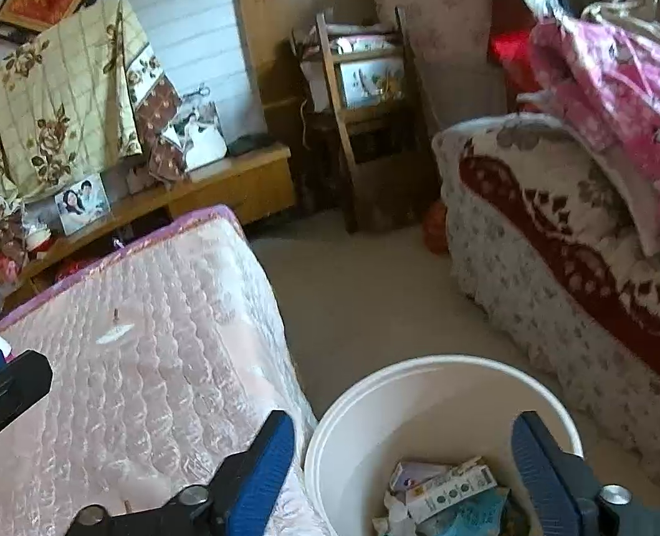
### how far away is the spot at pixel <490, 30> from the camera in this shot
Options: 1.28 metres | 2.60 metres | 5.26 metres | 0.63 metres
1.28 metres

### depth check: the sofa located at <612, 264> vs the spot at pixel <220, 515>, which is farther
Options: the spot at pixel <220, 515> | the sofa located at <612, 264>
the sofa located at <612, 264>

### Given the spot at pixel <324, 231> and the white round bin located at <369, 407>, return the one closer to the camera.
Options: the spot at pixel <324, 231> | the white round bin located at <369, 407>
the white round bin located at <369, 407>

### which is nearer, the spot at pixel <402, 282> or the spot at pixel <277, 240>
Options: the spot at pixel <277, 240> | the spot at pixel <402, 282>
the spot at pixel <402, 282>

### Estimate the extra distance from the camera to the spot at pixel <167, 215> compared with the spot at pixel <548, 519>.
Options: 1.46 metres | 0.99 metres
1.46 metres

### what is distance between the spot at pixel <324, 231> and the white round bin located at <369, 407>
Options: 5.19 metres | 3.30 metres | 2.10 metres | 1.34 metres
1.34 metres

